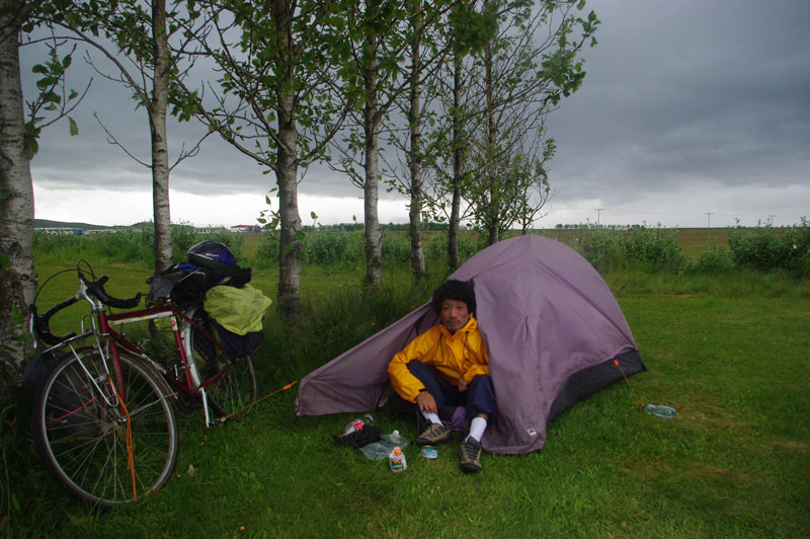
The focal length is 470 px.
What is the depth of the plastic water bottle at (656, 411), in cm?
448.8
